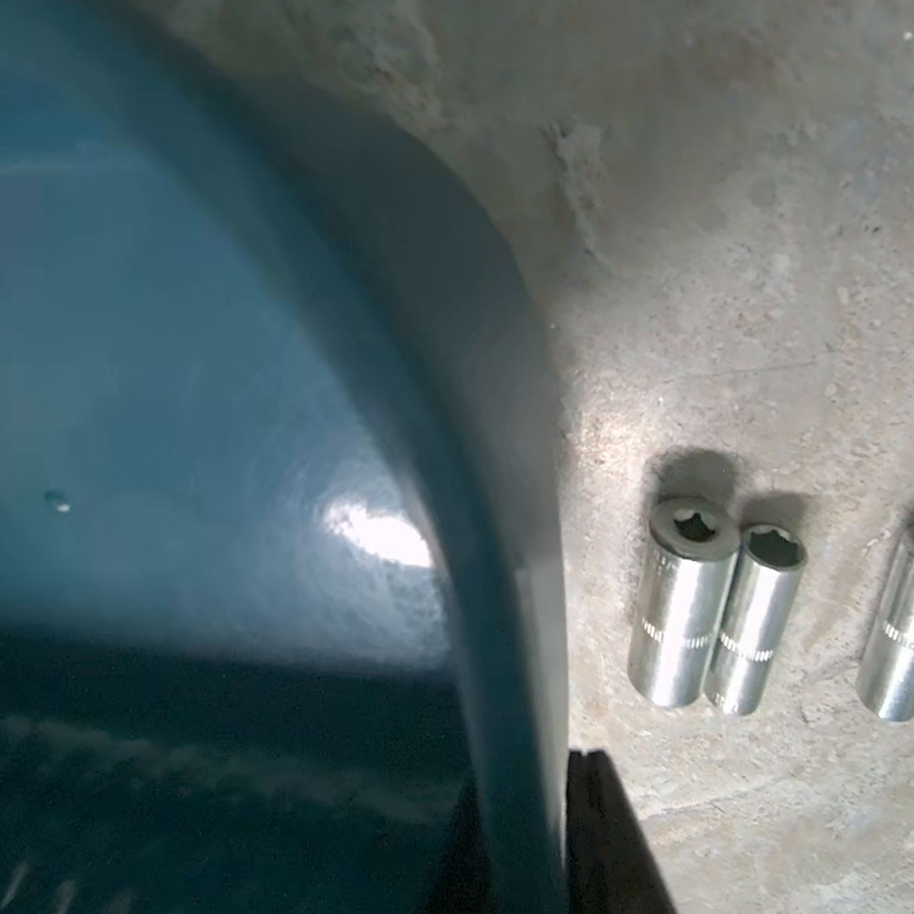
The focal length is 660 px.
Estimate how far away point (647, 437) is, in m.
0.147
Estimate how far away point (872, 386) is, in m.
0.137
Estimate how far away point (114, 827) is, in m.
0.149
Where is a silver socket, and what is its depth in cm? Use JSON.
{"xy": [693, 530], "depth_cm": 14.7}
